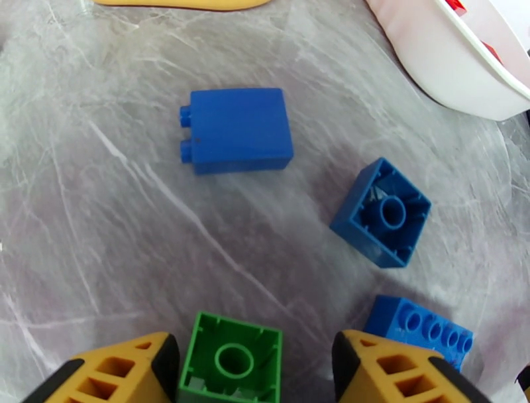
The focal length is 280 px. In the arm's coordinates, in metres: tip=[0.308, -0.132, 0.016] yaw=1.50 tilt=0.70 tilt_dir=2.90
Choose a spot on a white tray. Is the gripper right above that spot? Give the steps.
White tray: pixel (450, 67)
Where the gripper would land: (263, 344)
Offset right in the picture ≈ 0.099 m
Offset up in the picture ≈ 0.126 m
Picture right, in the arm's axes = (cos(yaw), sin(yaw)) = (cos(1.50), sin(1.50)) = (0.071, 0.997)
Picture up, in the arm's axes = (-sin(yaw), cos(yaw)) = (-0.997, 0.071)
Move = offset right · picture right + offset up · picture up = 0.099 · (0.071, 0.997) + 0.126 · (-0.997, 0.071) = (-0.119, 0.108) m
Target = tip + move = (0.308, -0.132) + (-0.119, 0.108) = (0.189, -0.024) m
Distance to move = √((-0.119)² + 0.108²) = 0.161 m
Lined up (within 0.02 m)? 0.161 ≥ 0.02, so no
